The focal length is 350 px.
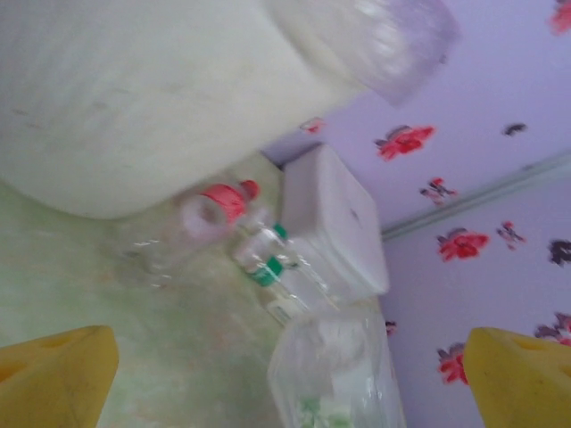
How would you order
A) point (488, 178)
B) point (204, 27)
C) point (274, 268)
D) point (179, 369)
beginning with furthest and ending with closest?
1. point (488, 178)
2. point (274, 268)
3. point (179, 369)
4. point (204, 27)

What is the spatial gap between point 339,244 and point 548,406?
489mm

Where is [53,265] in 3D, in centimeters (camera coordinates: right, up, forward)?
(-18.9, -4.2, 28.3)

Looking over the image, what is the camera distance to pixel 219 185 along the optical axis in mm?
425

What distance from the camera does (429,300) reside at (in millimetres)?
845

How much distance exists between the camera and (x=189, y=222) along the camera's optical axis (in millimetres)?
402

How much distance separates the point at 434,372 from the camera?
0.771 m

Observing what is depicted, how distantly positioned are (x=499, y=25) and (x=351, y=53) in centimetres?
51.1

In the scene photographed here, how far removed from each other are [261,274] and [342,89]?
28.7 centimetres

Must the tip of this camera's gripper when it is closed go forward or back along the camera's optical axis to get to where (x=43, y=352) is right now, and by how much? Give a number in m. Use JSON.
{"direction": "back", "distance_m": 0.021}

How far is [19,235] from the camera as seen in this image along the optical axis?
27.1cm

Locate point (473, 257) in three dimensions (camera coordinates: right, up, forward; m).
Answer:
(0.446, -0.104, 0.827)

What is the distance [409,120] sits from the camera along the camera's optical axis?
672 mm

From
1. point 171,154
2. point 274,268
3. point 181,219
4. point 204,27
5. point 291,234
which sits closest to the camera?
point 204,27

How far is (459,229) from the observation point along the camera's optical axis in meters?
0.873

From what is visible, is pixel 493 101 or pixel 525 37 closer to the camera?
pixel 525 37

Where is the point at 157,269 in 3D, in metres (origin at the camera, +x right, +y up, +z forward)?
(-0.113, -0.049, 0.308)

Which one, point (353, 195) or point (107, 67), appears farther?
point (353, 195)

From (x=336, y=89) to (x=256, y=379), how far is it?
0.347 metres

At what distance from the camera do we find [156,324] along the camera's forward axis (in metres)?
0.339

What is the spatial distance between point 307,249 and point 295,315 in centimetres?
11.9

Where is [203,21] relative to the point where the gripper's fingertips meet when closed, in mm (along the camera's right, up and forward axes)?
(-40, 121, 71)

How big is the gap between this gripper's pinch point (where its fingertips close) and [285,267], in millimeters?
412

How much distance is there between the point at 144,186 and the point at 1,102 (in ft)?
0.349

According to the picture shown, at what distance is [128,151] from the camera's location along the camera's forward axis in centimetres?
24.1

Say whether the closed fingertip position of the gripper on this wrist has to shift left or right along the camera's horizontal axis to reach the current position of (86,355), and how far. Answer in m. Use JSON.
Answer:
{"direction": "left", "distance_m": 0.048}

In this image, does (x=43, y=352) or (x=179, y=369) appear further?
(x=179, y=369)
